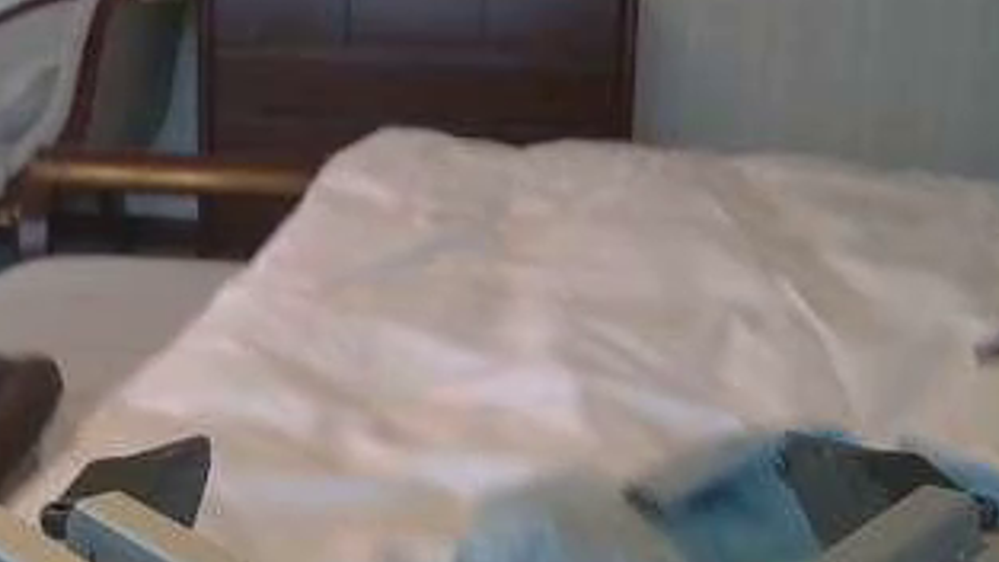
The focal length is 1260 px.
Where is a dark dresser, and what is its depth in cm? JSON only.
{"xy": [323, 52], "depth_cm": 327.9}
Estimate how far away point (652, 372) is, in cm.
79.9
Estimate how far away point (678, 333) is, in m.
0.877
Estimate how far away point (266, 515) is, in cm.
55.6
